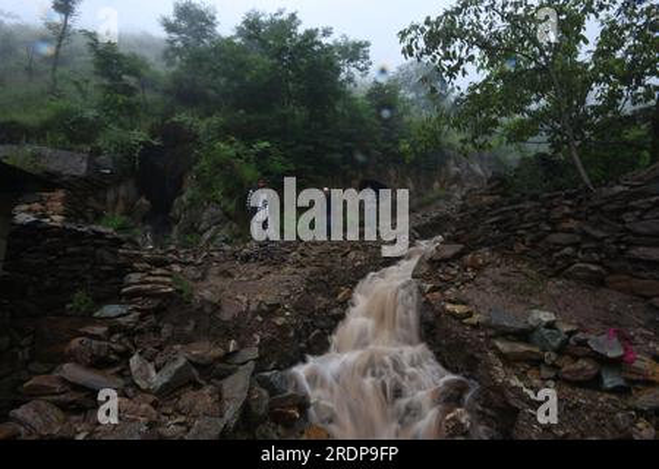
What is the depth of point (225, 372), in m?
4.43
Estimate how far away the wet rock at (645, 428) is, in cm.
335.5
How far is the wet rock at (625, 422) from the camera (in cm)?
347.5
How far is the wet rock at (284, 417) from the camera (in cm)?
413.3
